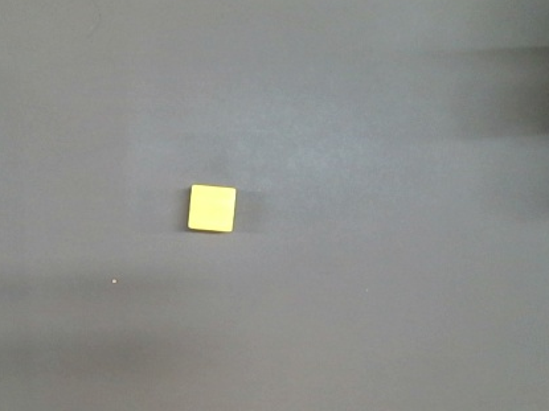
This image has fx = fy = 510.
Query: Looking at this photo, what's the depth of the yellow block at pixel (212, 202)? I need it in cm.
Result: about 57.2 centimeters
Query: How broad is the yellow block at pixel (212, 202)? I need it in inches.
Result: about 2.0 inches
